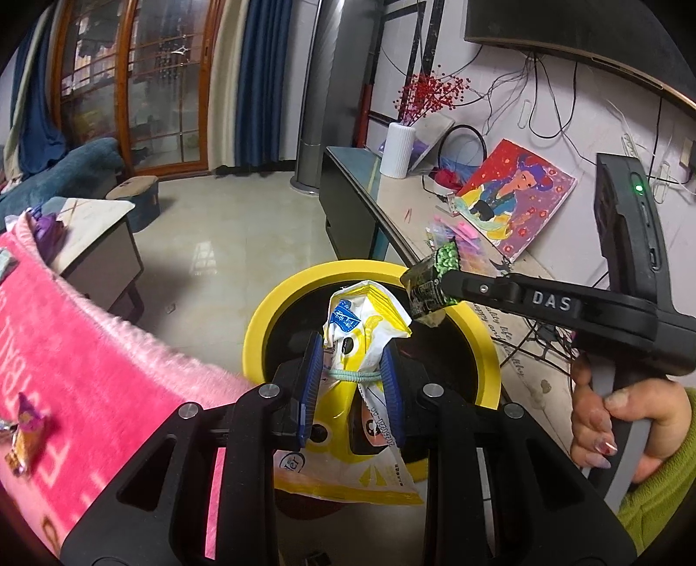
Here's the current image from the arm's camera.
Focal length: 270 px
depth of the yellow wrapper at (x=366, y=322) 124 mm
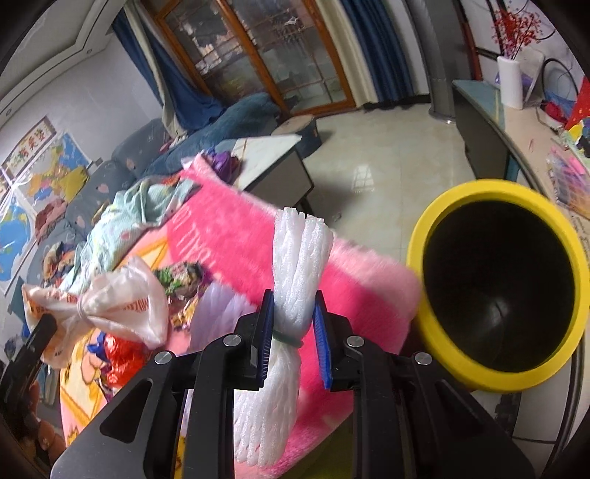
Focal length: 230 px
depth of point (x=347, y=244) 218 mm
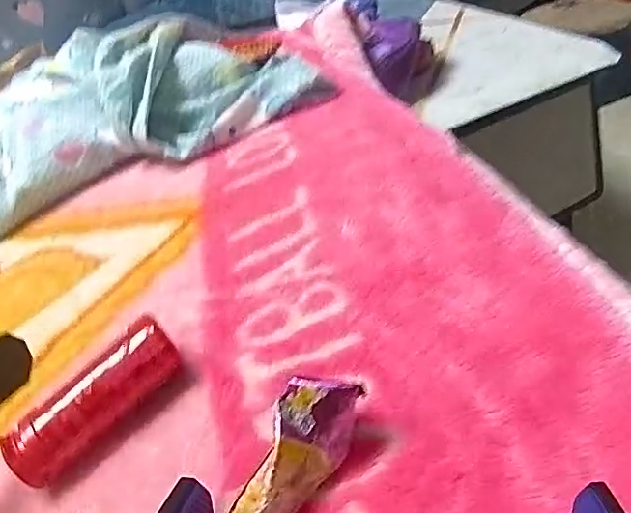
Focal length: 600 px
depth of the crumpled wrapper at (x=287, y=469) 187 mm
